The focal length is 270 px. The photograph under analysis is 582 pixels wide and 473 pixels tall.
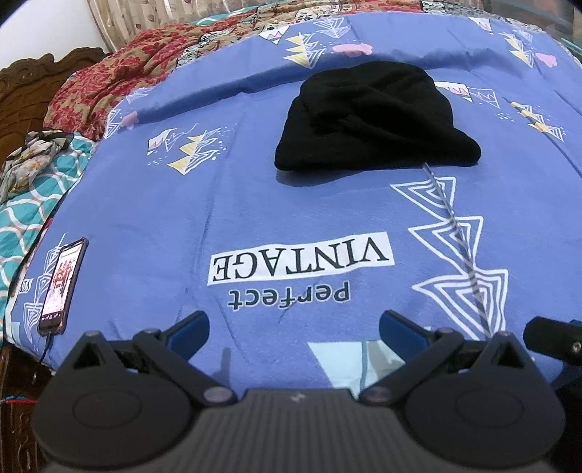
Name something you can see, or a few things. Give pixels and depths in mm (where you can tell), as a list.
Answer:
- blue bedsheet (254, 203): 288 mm
- crumpled floral rag (28, 160)
- phone (61, 287)
- teal patterned cloth (26, 222)
- red patterned blanket (108, 87): 584 mm

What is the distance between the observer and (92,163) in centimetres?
52.4

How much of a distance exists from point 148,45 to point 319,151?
0.86m

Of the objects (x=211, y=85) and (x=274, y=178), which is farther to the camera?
(x=211, y=85)

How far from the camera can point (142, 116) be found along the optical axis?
557mm

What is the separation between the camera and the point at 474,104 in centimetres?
33.7

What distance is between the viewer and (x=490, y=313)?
6.54 inches

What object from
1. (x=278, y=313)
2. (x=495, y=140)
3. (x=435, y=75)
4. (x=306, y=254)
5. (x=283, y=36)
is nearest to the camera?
(x=278, y=313)

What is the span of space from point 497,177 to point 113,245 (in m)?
0.49

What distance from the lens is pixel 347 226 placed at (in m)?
0.24

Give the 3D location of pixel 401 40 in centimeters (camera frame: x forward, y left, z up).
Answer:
(42.8, -22.4, 46.1)

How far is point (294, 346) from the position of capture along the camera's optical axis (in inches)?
7.43

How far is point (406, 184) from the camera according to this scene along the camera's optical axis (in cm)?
25.9

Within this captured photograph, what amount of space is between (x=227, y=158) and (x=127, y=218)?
0.17 metres

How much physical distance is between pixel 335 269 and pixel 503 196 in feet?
0.66

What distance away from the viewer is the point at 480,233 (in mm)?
207

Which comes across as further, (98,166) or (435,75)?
(98,166)

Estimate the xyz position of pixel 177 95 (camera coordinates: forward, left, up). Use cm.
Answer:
(53.0, 29.0, 37.5)
